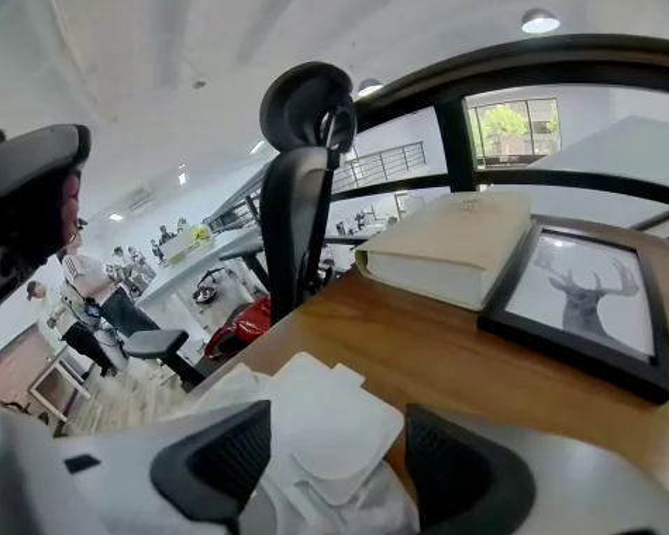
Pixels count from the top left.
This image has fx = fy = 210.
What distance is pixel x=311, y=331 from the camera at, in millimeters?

217 millimeters

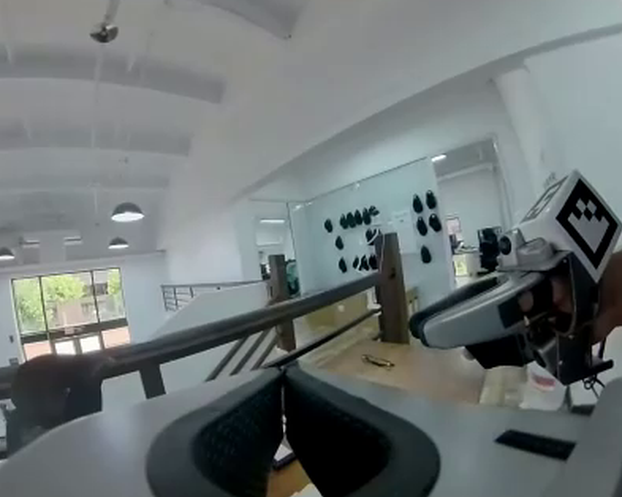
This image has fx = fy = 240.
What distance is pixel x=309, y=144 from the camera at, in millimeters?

2073 millimeters

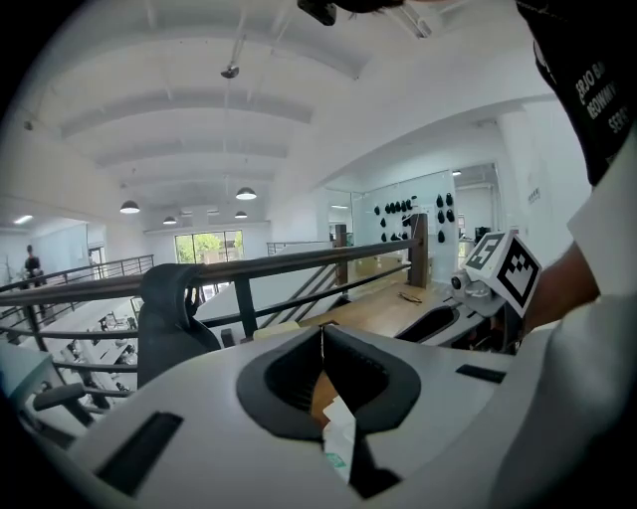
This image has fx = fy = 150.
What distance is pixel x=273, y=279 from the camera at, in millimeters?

2054 millimeters

